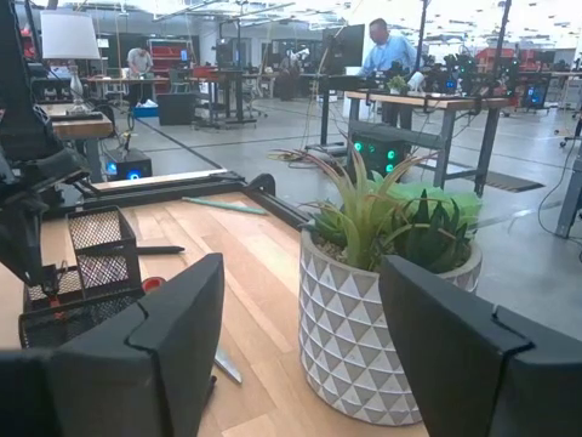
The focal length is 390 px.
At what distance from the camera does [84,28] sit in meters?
1.875

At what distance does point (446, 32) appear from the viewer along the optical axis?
3695 mm

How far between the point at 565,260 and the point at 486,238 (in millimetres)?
426

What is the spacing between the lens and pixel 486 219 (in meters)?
2.925

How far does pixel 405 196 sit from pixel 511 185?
3.878 m

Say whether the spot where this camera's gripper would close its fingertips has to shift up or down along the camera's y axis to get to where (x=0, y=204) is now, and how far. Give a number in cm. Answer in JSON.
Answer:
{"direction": "up", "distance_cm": 3.1}

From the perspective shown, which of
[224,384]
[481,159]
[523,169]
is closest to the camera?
[224,384]

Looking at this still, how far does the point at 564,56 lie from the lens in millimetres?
4392

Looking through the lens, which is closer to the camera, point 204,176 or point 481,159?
point 204,176

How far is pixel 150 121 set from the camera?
4.907 m

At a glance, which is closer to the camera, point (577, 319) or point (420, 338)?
point (420, 338)

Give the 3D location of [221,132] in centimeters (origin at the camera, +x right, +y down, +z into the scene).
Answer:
(-85.6, -104.1, 472.1)

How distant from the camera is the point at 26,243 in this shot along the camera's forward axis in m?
0.339

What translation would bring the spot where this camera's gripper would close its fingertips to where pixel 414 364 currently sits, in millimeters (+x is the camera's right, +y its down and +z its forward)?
(24, 14, -21)

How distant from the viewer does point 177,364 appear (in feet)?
0.224

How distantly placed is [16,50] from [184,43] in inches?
187.56

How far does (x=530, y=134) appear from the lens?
4865 millimetres

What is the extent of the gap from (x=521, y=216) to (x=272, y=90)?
3119 mm

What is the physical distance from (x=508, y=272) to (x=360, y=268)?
88.12 inches

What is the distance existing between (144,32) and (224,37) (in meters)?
0.931

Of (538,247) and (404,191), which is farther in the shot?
(538,247)

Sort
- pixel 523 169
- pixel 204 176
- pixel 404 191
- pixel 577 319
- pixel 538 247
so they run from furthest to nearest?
pixel 523 169 > pixel 538 247 > pixel 577 319 > pixel 204 176 > pixel 404 191

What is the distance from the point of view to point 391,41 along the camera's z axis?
3.380 m

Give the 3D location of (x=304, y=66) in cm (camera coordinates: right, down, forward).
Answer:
(15.8, -181.6, 468.0)

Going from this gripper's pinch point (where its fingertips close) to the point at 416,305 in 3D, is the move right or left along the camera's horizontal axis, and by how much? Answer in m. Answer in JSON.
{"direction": "right", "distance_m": 0.023}

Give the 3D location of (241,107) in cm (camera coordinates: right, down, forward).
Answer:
(-60.8, -135.6, 475.1)

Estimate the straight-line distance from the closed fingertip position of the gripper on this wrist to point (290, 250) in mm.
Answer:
450
